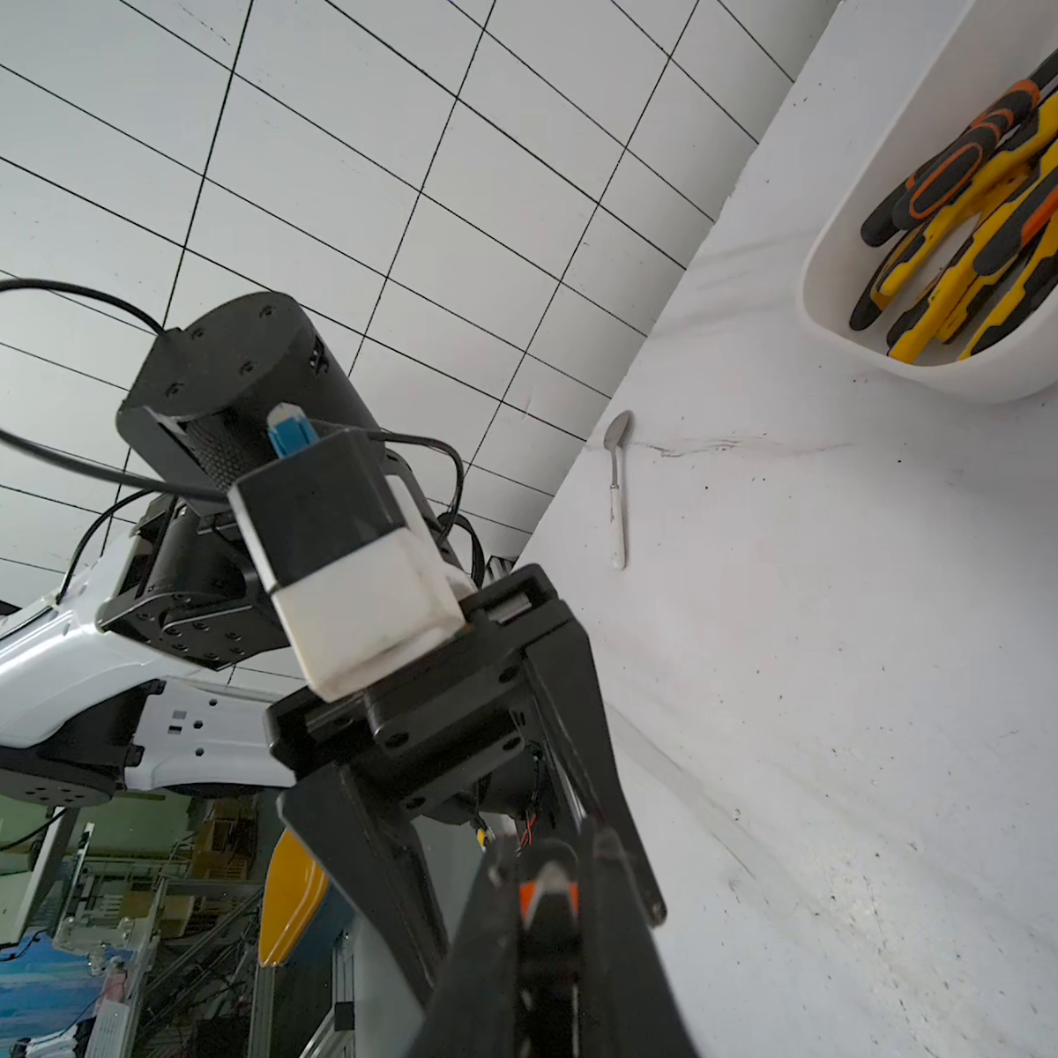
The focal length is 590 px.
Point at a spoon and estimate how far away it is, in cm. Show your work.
Location: (625, 416)
Edge pixels: (612, 559), (619, 413)
Size in the image = √((619 - 612)² + (559 - 413)²) = 146 px
True size ≈ 15.7 cm
Distance = focal length × true size / size in the image = 590 × 15.7 / 146 = 63.4 cm
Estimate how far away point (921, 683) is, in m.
0.321
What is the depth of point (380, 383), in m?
0.662
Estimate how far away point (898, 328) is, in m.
0.363
